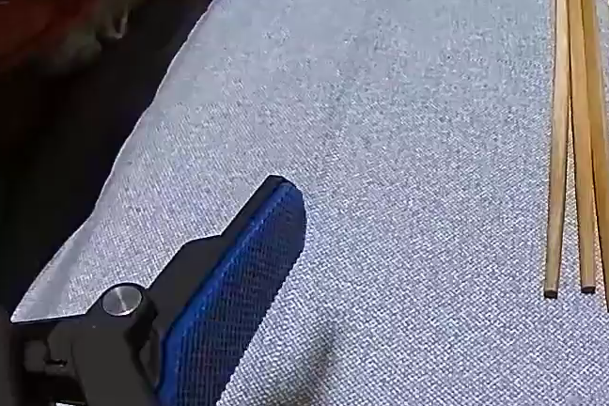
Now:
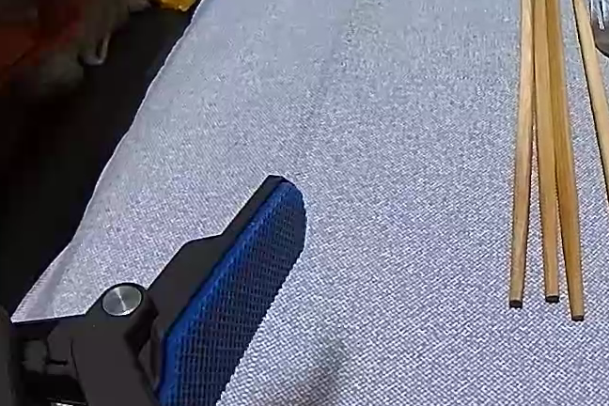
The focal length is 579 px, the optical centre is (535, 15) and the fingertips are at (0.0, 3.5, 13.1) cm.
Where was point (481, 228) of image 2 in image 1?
[516, 215]
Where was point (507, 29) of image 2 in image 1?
[541, 12]
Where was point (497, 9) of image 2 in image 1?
out of view
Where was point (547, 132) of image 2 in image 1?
[583, 119]
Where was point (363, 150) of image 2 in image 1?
[394, 132]
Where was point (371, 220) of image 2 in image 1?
[402, 205]
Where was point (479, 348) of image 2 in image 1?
[513, 339]
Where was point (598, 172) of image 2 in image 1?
out of view
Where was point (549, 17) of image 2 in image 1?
[583, 1]
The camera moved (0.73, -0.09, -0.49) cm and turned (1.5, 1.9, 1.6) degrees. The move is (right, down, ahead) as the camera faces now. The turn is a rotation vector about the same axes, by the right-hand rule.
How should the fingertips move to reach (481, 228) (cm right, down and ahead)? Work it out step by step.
In image 1: (516, 215)
Lens distortion: too large to triangulate
Estimated depth ≈ 18.1 cm
Right of the camera ≈ -1.8 cm
Down from the camera ≈ 7.0 cm
From the fingertips = (right, down, depth) - fingertips = (-1.8, 7.0, 18.1) - (0.0, 3.5, 13.1) = (-1.8, 3.5, 5.0) cm
Between the fingers? no
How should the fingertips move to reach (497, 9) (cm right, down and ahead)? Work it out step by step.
In image 1: out of view, so can't triangulate
Estimated depth ≈ 30.7 cm
Right of the camera = (x - centre x) × depth / focal length = (497 - 535) × 30.7 / 579 = -2.0 cm
Down from the camera = (y - centre y) × depth / focal length = (9 - 15) × 30.7 / 579 = -0.3 cm
From the fingertips = (right, down, depth) - fingertips = (-2.0, -0.3, 30.7) - (0.0, 3.5, 13.1) = (-2.0, -3.8, 17.6) cm
Between the fingers? no
